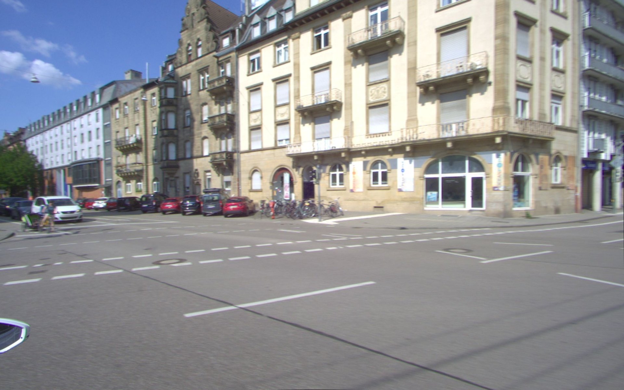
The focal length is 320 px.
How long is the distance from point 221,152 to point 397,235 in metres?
24.0

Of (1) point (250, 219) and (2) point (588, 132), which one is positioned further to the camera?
(2) point (588, 132)

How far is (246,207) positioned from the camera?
2363 centimetres

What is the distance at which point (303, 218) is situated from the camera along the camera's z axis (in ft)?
68.9

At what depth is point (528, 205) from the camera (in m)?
20.3

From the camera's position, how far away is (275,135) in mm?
29251

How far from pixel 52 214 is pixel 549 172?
28.8m

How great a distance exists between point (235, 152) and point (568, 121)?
27405 mm

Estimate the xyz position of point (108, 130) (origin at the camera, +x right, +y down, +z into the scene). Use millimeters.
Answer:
(-33493, -11169, 52449)

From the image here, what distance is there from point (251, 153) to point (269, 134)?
2836 millimetres

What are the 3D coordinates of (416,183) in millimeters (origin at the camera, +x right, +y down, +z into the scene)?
(6949, -1112, 21395)

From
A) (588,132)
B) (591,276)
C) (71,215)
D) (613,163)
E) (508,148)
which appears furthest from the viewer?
(613,163)

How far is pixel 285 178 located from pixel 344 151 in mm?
7306

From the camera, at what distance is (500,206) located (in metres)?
18.4

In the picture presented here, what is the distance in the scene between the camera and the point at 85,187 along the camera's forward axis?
58.4 metres

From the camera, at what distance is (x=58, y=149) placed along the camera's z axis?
6740 centimetres

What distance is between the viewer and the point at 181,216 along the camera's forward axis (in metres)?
25.3

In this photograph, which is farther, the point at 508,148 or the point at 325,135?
the point at 325,135

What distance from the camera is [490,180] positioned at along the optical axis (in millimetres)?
18734

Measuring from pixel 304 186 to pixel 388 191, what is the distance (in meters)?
7.89

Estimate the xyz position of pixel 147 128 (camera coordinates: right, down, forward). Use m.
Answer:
(-22.40, -9.39, 43.23)

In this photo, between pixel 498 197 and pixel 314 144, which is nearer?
pixel 498 197

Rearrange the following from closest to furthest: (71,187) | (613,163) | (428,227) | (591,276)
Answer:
(591,276)
(428,227)
(613,163)
(71,187)
